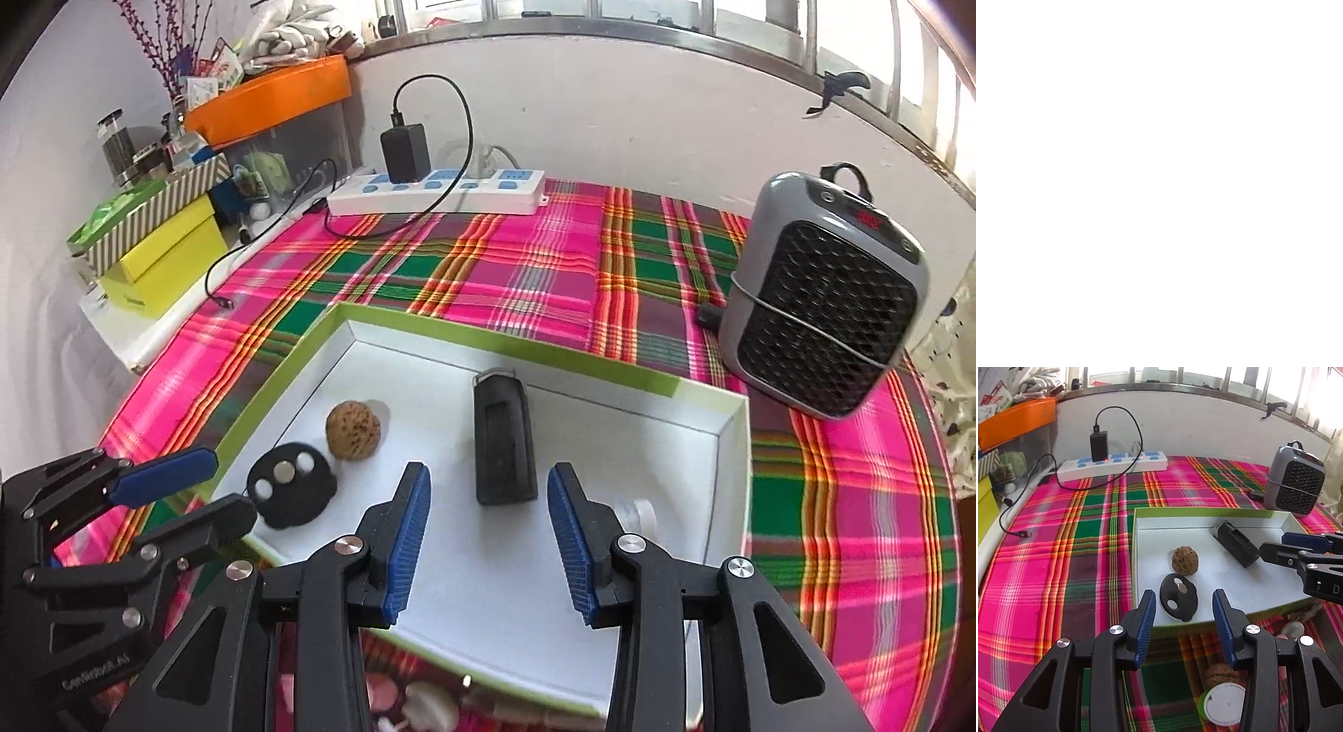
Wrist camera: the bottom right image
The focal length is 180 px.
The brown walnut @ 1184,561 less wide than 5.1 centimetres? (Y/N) Y
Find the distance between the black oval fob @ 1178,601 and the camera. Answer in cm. around 15.3 centimetres
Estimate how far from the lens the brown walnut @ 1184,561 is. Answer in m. around 0.178 metres
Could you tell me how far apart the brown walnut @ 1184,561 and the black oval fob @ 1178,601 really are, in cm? around 4.2 centimetres
